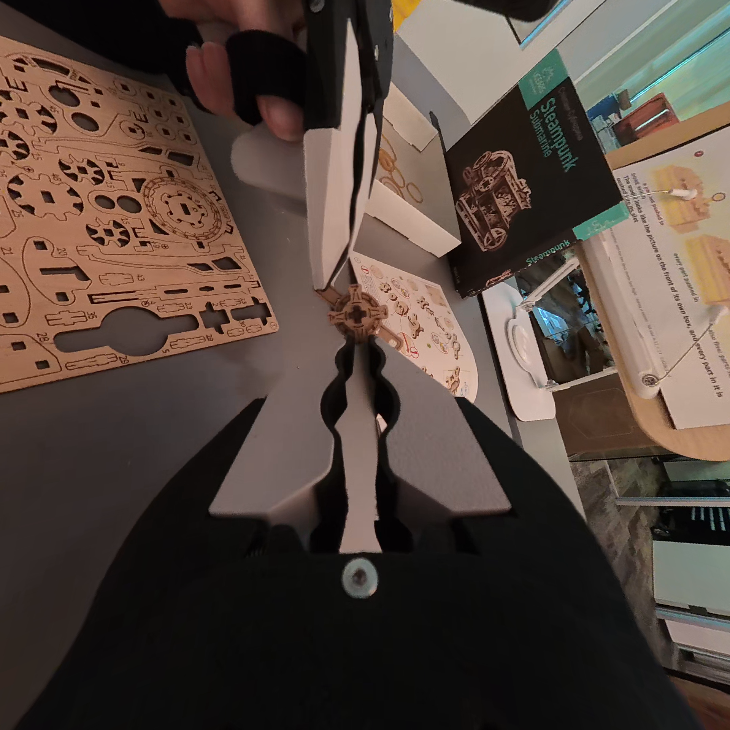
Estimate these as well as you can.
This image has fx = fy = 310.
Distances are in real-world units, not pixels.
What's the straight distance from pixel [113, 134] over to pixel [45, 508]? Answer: about 7.2 inches
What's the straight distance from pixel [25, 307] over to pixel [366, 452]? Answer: about 7.4 inches
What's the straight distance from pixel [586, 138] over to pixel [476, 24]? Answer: about 121.1 inches
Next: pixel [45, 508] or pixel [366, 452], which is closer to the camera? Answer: pixel [45, 508]
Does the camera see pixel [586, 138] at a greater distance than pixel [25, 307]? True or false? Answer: true
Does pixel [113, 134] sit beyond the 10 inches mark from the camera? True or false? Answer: false
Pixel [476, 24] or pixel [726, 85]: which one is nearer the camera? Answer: pixel [476, 24]
